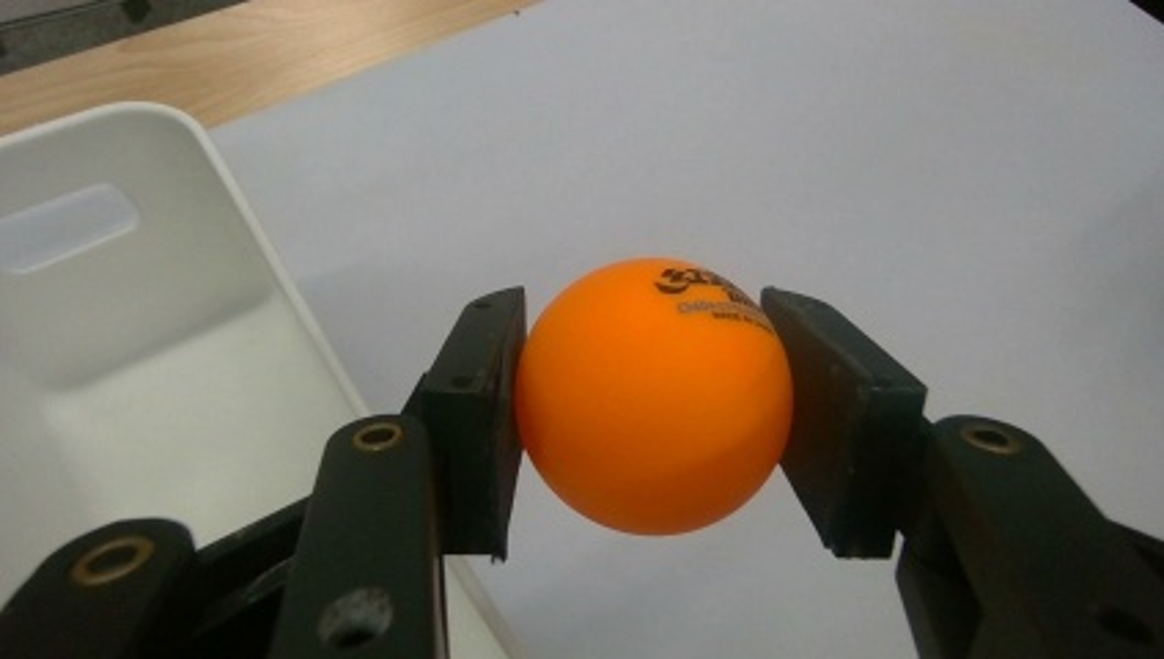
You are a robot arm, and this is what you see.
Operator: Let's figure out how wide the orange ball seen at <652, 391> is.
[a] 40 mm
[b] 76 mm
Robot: a
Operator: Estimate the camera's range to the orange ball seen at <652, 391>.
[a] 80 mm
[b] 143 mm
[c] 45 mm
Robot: a
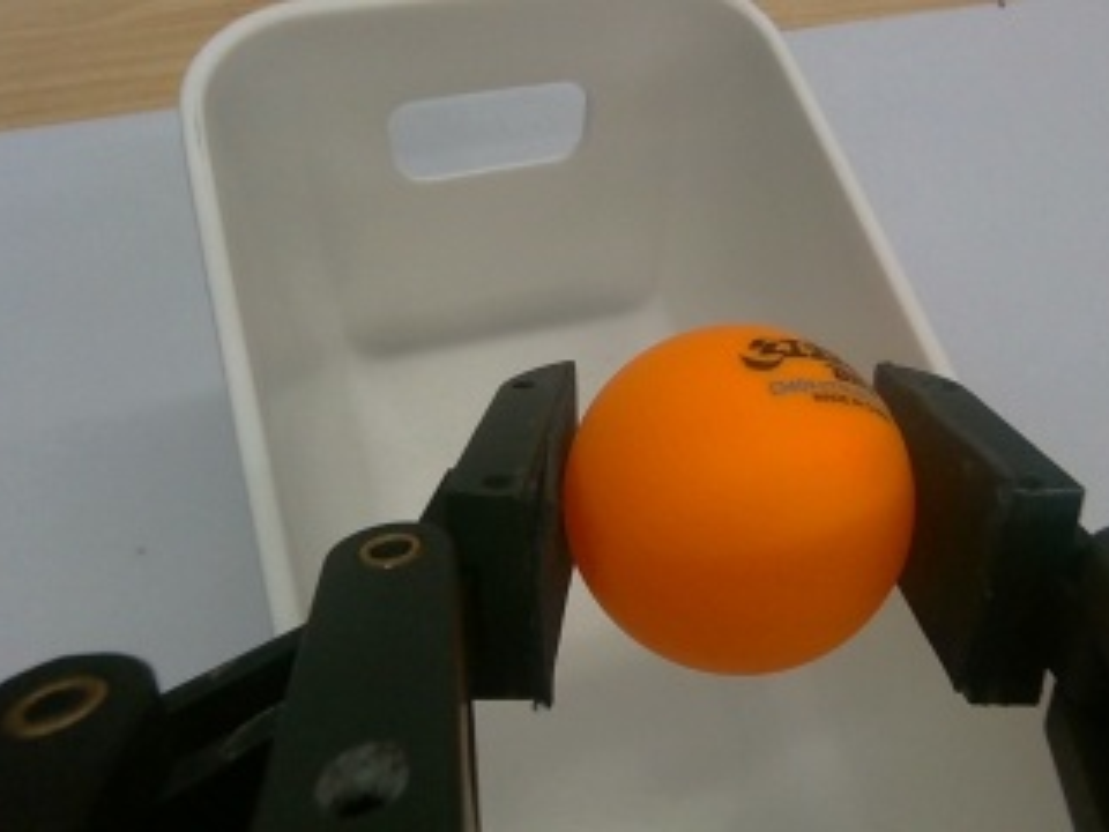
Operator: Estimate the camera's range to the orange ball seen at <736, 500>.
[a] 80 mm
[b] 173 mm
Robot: a
